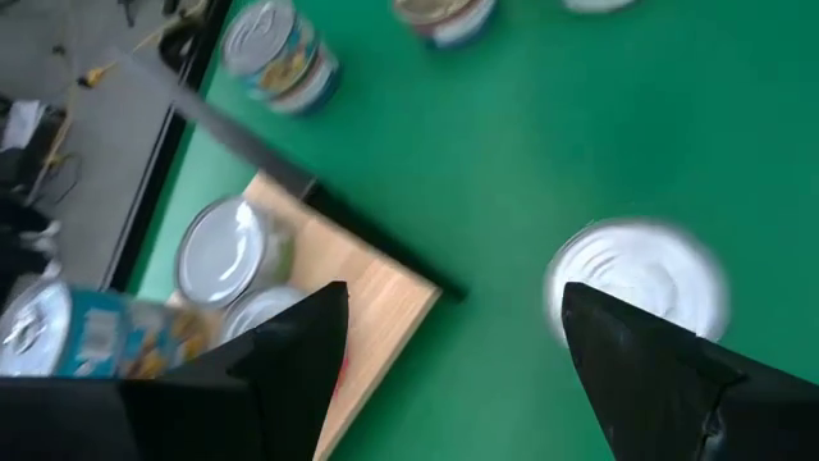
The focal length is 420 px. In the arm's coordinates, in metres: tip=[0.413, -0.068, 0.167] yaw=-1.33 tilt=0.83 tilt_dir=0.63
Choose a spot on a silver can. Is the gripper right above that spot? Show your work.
Silver can: pixel (234, 255)
Spot straight below the gripper: (538, 365)
Error right in the image ≈ -0.186 m
Error up in the image ≈ 0.072 m
Image right, in the arm's axes = (cos(yaw), sin(yaw)) = (cos(-1.33), sin(-1.33)) = (0.238, -0.971)
Image up, in the arm's axes = (-sin(yaw), cos(yaw)) = (0.971, 0.238)
Move = error right × image right + error up × image up = -0.186 × (0.238, -0.971) + 0.072 × (0.971, 0.238) = (0.026, 0.198) m
New position = tip + move = (0.413, -0.068) + (0.026, 0.198) = (0.439, 0.130) m
Length of the move = √(0.026² + 0.198²) = 0.200 m
Lined up (within 0.02 m)? 0.200 ≥ 0.02, so no
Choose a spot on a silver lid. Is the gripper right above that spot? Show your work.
Silver lid: pixel (35, 320)
Spot straight below the gripper: (538, 365)
Error right in the image ≈ -0.273 m
Error up in the image ≈ 0.023 m
Image right, in the arm's axes = (cos(yaw), sin(yaw)) = (cos(-1.33), sin(-1.33)) = (0.238, -0.971)
Image up, in the arm's axes = (-sin(yaw), cos(yaw)) = (0.971, 0.238)
Move = error right × image right + error up × image up = -0.273 × (0.238, -0.971) + 0.023 × (0.971, 0.238) = (-0.043, 0.271) m
New position = tip + move = (0.413, -0.068) + (-0.043, 0.271) = (0.370, 0.203) m
Length of the move = √((-0.043)² + 0.271²) = 0.274 m
Lined up (within 0.02 m)? 0.274 ≥ 0.02, so no
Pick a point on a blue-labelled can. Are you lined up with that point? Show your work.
Blue-labelled can: pixel (78, 333)
Spot straight below the gripper: (538, 365)
Error right in the image ≈ -0.238 m
Error up in the image ≈ 0.014 m
Image right, in the arm's axes = (cos(yaw), sin(yaw)) = (cos(-1.33), sin(-1.33)) = (0.238, -0.971)
Image up, in the arm's axes = (-sin(yaw), cos(yaw)) = (0.971, 0.238)
Move = error right × image right + error up × image up = -0.238 × (0.238, -0.971) + 0.014 × (0.971, 0.238) = (-0.043, 0.234) m
New position = tip + move = (0.413, -0.068) + (-0.043, 0.234) = (0.370, 0.166) m
Length of the move = √((-0.043)² + 0.234²) = 0.238 m
Lined up (within 0.02 m)? 0.238 ≥ 0.02, so no
